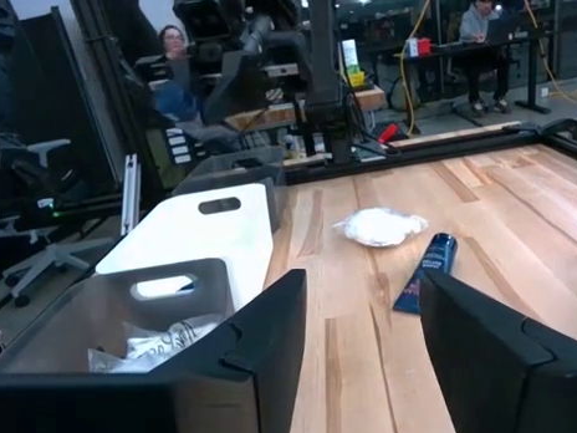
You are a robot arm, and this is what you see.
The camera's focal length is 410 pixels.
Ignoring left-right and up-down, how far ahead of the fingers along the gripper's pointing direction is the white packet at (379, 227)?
About 37.1 cm.
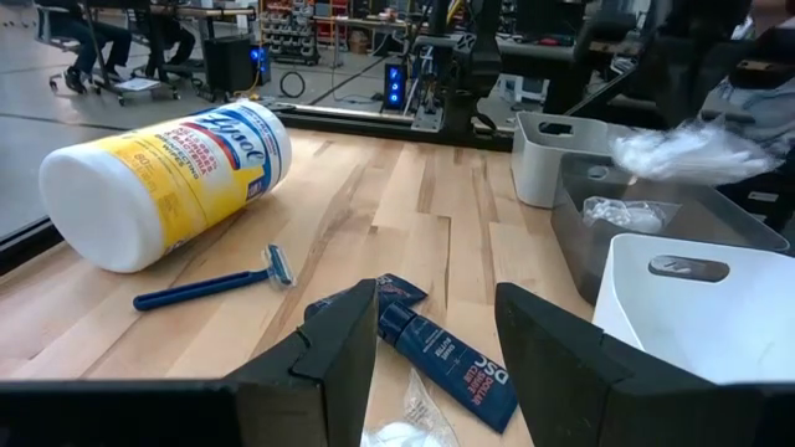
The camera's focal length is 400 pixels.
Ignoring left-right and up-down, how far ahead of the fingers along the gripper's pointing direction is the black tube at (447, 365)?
About 12.0 cm.
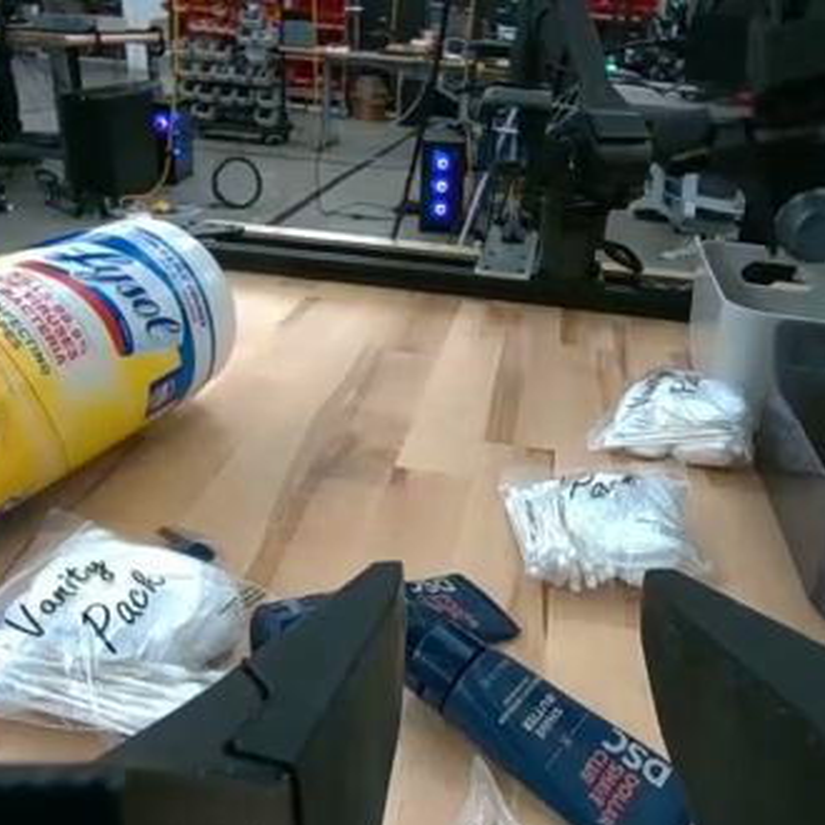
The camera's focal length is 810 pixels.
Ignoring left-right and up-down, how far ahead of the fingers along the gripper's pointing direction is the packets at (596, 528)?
About 24.2 cm.
